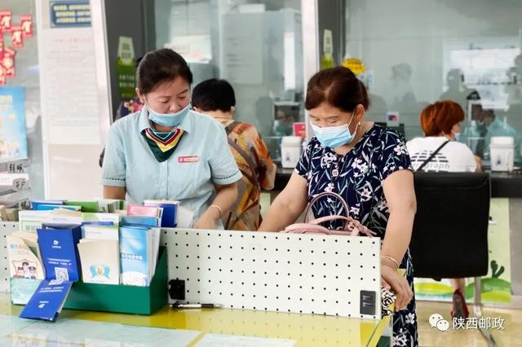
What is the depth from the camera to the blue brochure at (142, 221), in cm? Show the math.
Edges: (120, 220), (159, 222)
Real span across the view ~ 11.9 cm
Span in the image = sqrt((159 - 120)**2 + (222 - 220)**2) = 39 px
Focal length ~ 730 px
Distance from the camera = focal length * real span / span in the image = 730 * 11.9 / 39 = 222.7 cm
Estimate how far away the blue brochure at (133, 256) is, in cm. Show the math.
Edges: (135, 226), (135, 286)
Real span across the view ~ 17.6 cm
Span in the image = 286 - 226 = 60 px
Distance from the camera = focal length * real span / span in the image = 730 * 17.6 / 60 = 214.1 cm
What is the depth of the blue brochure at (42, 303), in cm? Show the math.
Edges: (19, 316), (72, 282)
Real span across the view ~ 18.9 cm
Span in the image = sqrt((72 - 19)**2 + (316 - 282)**2) = 63 px
Distance from the camera = focal length * real span / span in the image = 730 * 18.9 / 63 = 219.0 cm
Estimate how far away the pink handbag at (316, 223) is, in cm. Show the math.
Edges: (283, 230), (374, 235)
Real span across the view ~ 29.0 cm
Span in the image = sqrt((374 - 283)**2 + (235 - 230)**2) = 91 px
Distance from the camera = focal length * real span / span in the image = 730 * 29.0 / 91 = 232.6 cm
